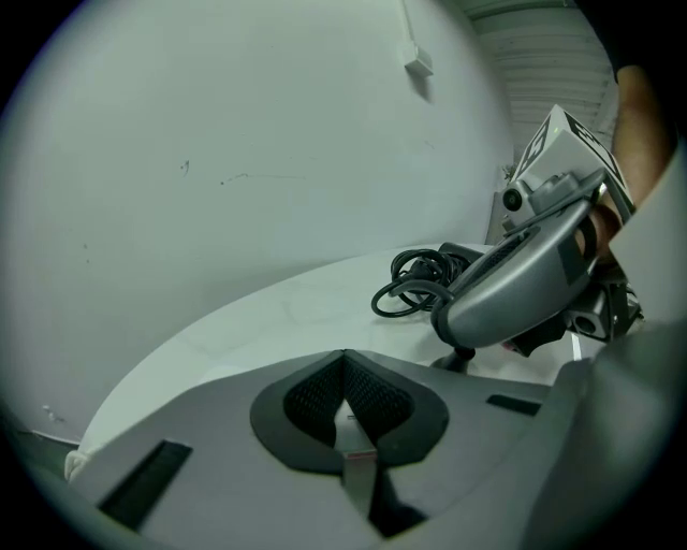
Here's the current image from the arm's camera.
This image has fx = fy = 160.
distance to the surface at (x=457, y=228) minus distance to the surface at (x=411, y=201)	22 cm.
viewer distance to the surface at (x=361, y=148)	30 cm.
the surface at (x=480, y=199)/the surface at (x=192, y=301) closer to camera	The surface at (x=192, y=301).
the surface at (x=220, y=239) z-depth	24 cm.
true distance the surface at (x=480, y=199) to the surface at (x=457, y=228)	33 cm.
3D distance between the surface at (x=192, y=301) and the surface at (x=272, y=219)	22 cm.
